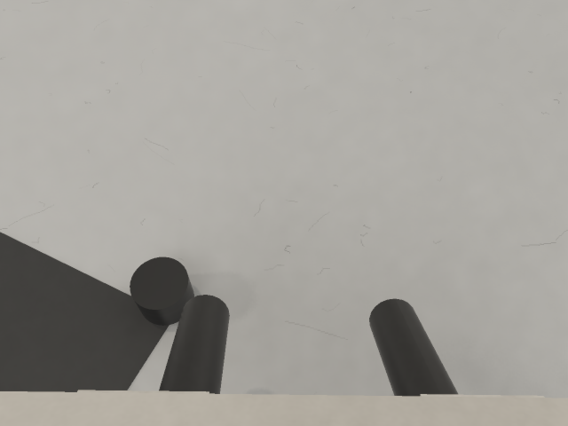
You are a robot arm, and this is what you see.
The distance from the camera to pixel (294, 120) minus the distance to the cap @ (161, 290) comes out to 60mm.
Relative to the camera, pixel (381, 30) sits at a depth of 251mm.
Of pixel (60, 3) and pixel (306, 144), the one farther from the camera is pixel (60, 3).
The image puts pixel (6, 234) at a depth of 183mm.
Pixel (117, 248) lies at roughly 180mm from the camera.
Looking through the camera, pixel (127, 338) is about 161mm away.
